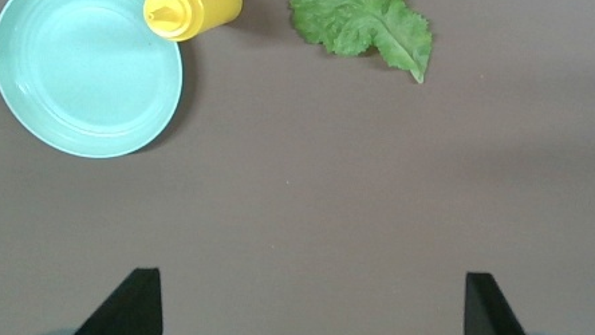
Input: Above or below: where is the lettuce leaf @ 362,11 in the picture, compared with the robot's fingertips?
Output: Above
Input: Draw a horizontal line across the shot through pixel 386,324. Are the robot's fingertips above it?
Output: Yes
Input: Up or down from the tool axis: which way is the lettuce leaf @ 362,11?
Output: up
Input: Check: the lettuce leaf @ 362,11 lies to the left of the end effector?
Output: No
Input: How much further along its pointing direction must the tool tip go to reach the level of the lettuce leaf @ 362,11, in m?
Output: 0.382
